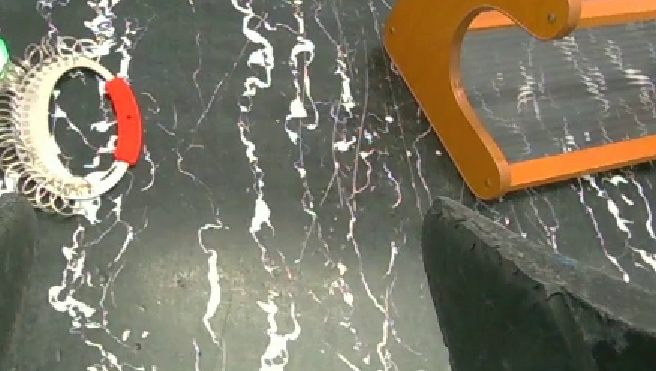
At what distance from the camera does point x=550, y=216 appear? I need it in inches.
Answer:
22 inches, roughly.
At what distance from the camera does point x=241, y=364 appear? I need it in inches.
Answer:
16 inches, roughly.
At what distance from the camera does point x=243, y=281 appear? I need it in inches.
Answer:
17 inches, roughly.
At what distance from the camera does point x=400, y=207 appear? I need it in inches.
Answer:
20 inches, roughly.
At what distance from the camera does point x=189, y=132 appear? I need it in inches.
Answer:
19 inches, roughly.
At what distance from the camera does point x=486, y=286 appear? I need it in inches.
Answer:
5 inches, roughly.
